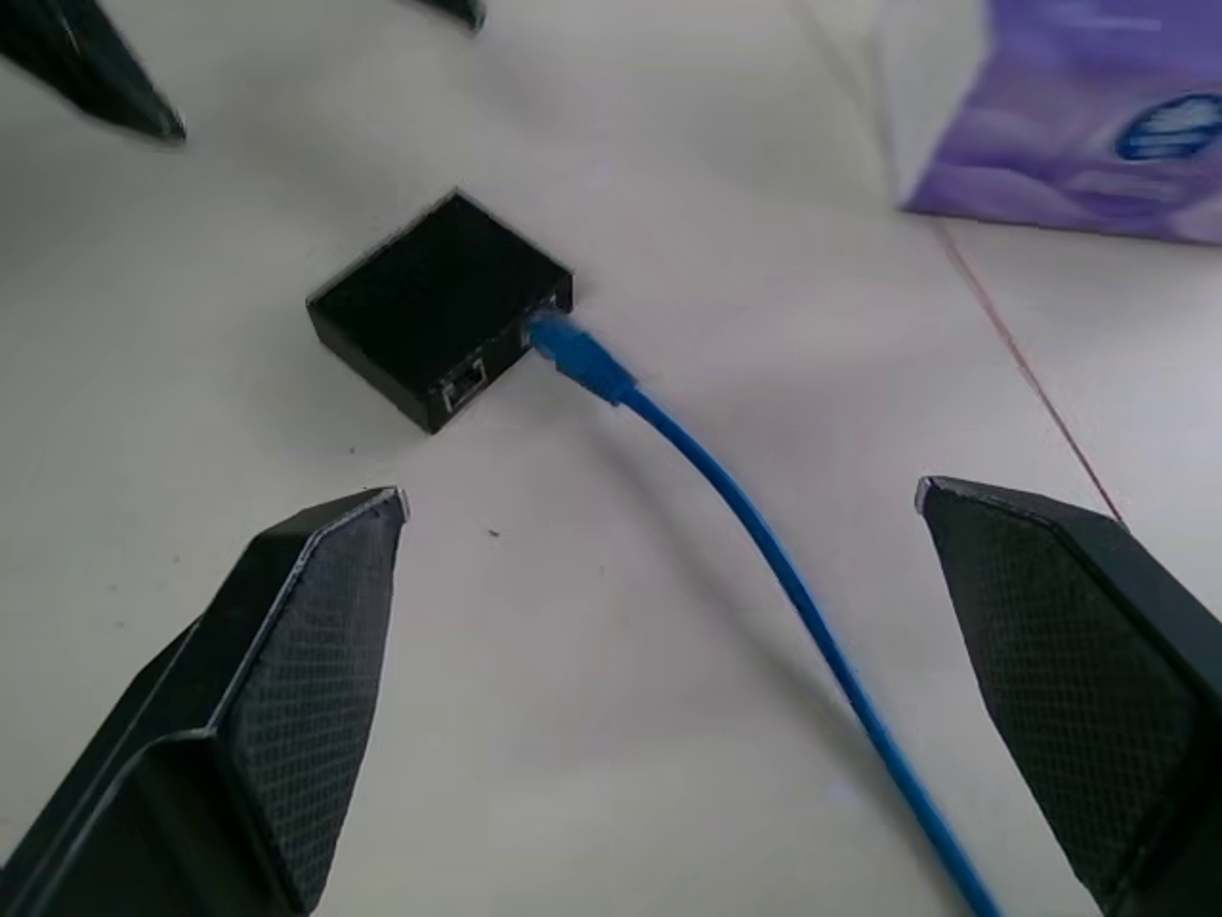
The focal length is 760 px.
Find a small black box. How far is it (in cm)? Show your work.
Position in the image: (430, 310)
Edges: (363, 377), (515, 234)
Size in the image = √((515 − 363)² + (377 − 234)²) = 209 px
Actual size ≈ 5.6 cm
Distance = focal length × actual size / size in the image = 760 × 5.6 / 209 = 20.4 cm
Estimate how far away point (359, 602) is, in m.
0.08
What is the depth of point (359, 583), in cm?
8.4
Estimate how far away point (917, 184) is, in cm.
23.1
